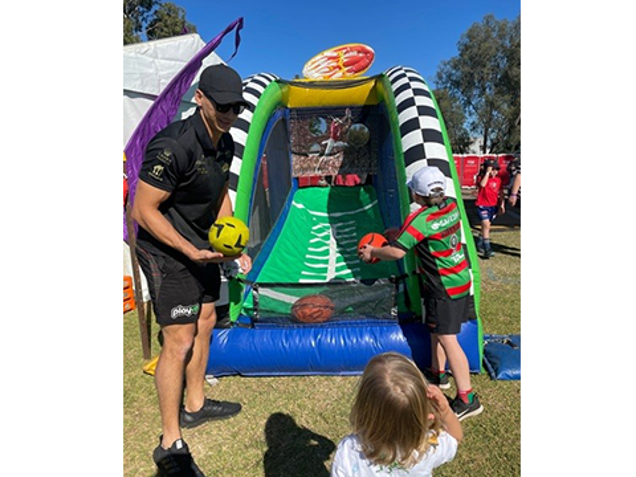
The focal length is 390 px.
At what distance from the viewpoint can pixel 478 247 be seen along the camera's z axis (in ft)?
20.2

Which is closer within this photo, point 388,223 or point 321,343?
point 321,343

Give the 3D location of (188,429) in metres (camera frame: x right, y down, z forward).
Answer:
(-0.75, 1.11, 2.31)

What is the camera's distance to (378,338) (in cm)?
274

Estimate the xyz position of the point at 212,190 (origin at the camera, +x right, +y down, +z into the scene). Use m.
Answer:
(-0.53, -0.25, 2.01)

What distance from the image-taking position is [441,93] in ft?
92.5

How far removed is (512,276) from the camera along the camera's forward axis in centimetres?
486

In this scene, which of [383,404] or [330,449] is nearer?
[383,404]

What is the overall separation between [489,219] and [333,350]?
4.00 m

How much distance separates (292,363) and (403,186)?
1.72 m

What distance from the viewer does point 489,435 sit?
2182mm

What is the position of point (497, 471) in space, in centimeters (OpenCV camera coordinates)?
(89, 115, 195)

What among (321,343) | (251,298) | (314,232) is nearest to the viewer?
(321,343)

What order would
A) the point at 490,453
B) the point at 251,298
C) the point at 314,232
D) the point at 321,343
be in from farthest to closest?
the point at 314,232
the point at 251,298
the point at 321,343
the point at 490,453

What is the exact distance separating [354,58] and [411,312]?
5.50 meters

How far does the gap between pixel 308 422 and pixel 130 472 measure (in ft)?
3.14

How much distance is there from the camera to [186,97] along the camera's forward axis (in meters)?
5.16

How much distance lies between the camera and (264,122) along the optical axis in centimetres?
423

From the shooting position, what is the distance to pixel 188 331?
198cm

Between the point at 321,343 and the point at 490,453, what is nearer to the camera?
the point at 490,453

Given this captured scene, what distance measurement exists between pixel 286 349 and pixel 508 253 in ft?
14.7

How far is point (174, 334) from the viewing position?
76.2 inches

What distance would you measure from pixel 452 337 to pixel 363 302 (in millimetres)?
812
